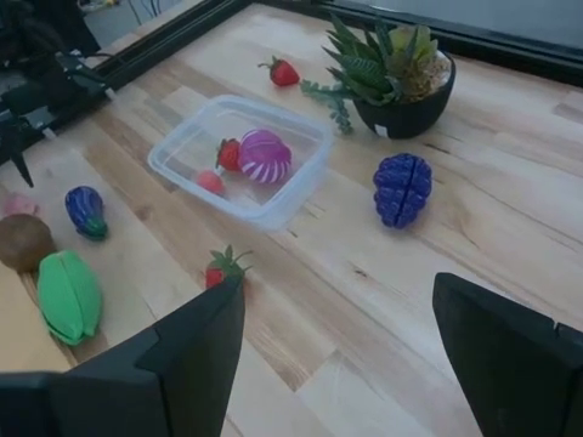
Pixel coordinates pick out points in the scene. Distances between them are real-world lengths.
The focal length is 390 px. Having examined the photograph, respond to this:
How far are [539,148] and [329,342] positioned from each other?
261 mm

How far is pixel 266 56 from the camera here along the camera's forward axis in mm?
585

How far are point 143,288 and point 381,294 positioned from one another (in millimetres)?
218

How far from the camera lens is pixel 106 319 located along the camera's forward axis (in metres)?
0.361

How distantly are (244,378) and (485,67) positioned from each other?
0.416m

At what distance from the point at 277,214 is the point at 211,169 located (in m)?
0.118

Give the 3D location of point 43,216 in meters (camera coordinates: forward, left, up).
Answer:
(0.481, 0.298, 0.002)

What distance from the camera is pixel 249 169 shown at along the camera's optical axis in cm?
38.6

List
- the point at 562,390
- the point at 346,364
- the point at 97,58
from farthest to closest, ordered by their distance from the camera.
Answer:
the point at 97,58 > the point at 346,364 > the point at 562,390

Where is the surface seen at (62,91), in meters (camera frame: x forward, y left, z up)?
(0.597, 0.341, 0.189)

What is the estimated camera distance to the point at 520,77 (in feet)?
1.378

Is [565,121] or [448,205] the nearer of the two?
[448,205]

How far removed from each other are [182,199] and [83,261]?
0.115 m

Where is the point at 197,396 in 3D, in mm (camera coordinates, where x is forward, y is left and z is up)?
(72, 17, -32)

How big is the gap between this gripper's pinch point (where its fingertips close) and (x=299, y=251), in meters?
0.244

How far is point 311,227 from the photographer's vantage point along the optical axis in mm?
366

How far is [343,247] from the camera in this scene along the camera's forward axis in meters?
0.344

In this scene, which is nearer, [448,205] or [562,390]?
[562,390]

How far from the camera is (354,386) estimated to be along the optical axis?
0.887 ft

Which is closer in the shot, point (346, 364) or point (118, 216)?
point (346, 364)

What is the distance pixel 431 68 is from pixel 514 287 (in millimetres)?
210

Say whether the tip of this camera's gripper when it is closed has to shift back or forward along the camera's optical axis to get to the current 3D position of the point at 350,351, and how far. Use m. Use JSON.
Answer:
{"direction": "forward", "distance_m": 0.177}

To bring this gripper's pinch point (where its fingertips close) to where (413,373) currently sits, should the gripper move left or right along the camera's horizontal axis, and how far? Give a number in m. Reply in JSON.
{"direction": "right", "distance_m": 0.070}

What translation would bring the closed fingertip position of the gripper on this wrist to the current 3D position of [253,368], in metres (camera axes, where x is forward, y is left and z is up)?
(0.188, 0.043, -0.094)

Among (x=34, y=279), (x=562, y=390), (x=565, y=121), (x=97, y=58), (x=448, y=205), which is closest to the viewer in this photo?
(x=562, y=390)

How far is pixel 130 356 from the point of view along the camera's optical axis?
0.063 meters

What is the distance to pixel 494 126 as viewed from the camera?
1.265 feet
